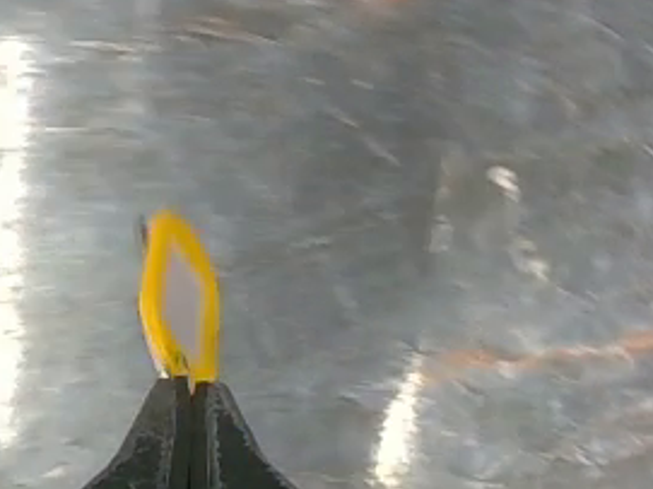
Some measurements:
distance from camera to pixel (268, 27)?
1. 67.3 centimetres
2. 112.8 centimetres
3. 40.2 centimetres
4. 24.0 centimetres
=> 4
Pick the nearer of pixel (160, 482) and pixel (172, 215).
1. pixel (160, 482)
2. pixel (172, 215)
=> 1
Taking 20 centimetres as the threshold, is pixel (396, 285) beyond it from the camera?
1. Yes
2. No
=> 1
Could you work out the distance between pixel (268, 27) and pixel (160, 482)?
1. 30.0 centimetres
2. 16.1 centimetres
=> 2
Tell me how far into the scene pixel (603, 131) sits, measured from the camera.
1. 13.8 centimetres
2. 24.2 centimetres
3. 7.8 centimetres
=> 2
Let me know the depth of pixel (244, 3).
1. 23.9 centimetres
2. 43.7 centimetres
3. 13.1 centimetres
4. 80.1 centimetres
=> 1
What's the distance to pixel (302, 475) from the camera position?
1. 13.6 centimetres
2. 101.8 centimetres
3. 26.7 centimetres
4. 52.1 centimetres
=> 3
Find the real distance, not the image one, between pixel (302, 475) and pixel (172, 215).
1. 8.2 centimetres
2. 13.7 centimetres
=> 1
